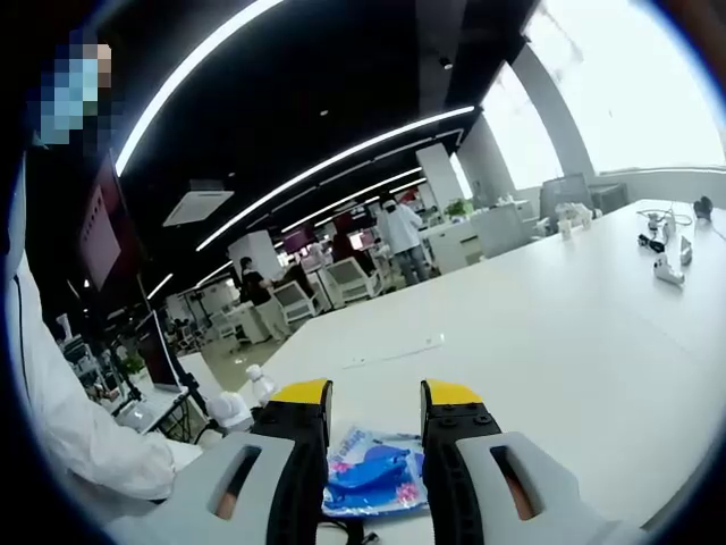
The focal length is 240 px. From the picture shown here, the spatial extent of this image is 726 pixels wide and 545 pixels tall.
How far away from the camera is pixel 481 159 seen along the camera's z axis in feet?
15.96

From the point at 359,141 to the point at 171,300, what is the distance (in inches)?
221.46

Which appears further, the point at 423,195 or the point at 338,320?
the point at 423,195

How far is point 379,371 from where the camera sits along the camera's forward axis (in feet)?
1.88

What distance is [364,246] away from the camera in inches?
147.57

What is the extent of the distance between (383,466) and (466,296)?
0.64m

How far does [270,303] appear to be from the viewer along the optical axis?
3545 mm

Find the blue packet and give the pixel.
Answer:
[372,481]

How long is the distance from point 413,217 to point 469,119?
340.4 cm

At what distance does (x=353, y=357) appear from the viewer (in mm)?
706

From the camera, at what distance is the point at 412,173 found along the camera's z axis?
5240 mm

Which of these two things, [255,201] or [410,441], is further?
[255,201]

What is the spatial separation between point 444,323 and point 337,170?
16.541ft

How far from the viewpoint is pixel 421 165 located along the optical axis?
16.840 ft

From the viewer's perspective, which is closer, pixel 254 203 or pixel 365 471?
pixel 365 471

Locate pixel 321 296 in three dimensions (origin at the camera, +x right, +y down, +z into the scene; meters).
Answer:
(-0.817, 0.335, 3.677)

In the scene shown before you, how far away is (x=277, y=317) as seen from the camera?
11.922ft

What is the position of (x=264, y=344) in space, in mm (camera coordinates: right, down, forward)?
(-2024, 1284, 3990)
